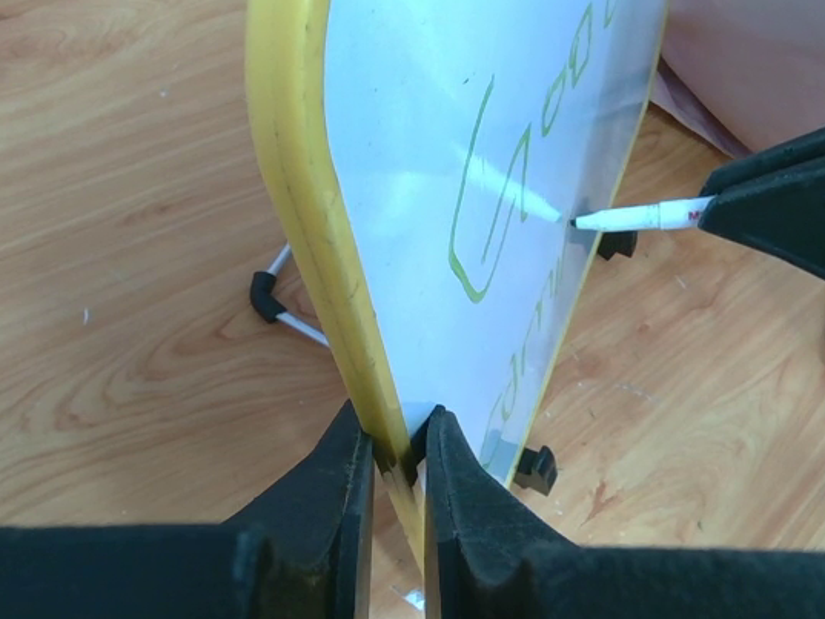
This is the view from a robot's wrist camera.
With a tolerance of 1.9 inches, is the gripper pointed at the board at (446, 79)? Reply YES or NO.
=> NO
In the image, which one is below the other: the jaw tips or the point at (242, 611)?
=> The point at (242, 611) appears below the jaw tips in the image.
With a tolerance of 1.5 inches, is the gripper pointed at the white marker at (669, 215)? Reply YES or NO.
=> NO
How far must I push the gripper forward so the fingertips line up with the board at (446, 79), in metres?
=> Around 0.011 metres forward.
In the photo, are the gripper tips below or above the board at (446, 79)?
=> The gripper tips appear below the board at (446, 79) in the photo.
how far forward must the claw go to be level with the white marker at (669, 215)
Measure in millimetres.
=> 100 millimetres ahead.
